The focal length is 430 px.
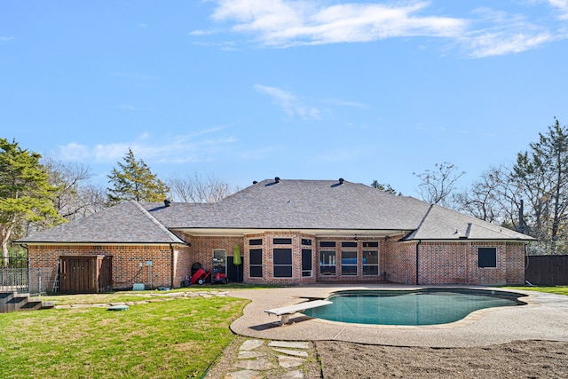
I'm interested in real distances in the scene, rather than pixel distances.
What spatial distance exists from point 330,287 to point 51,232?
1223cm

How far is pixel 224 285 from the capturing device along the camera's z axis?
19.9m

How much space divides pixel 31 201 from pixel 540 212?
36.7 meters

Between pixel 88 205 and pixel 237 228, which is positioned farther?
pixel 88 205

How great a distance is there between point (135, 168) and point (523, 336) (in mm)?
36889

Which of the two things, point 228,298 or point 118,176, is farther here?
point 118,176

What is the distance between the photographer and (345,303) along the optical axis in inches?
550

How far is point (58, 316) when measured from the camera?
406 inches

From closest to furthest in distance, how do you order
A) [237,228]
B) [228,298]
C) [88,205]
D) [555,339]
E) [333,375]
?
[333,375] < [555,339] < [228,298] < [237,228] < [88,205]

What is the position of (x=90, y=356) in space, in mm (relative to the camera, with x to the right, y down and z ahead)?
(-2985, 2581, 6574)

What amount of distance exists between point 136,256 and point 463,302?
12906mm

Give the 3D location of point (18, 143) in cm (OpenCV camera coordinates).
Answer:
(-1765, -306, 2822)

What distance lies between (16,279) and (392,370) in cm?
1639

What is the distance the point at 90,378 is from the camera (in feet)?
18.3

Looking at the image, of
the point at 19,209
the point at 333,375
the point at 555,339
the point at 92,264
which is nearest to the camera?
the point at 333,375

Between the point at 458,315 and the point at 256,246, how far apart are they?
447 inches

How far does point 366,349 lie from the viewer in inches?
277

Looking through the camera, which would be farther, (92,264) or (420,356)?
(92,264)

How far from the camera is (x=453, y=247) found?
20.1m

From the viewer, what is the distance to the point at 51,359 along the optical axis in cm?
641

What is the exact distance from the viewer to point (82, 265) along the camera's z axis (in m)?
16.5

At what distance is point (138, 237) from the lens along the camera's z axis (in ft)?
59.4

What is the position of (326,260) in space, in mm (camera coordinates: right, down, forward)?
(2315, 3899, 23344)
